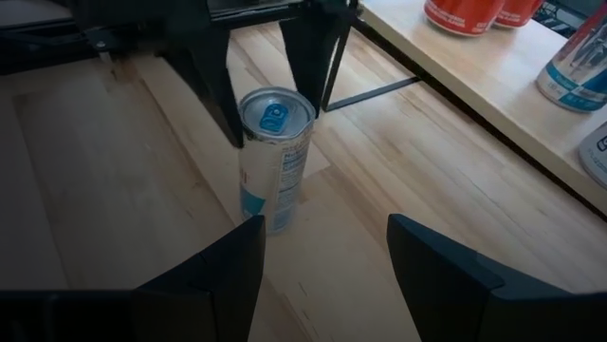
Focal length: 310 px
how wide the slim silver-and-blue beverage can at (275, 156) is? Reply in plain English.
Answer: About 47 millimeters.
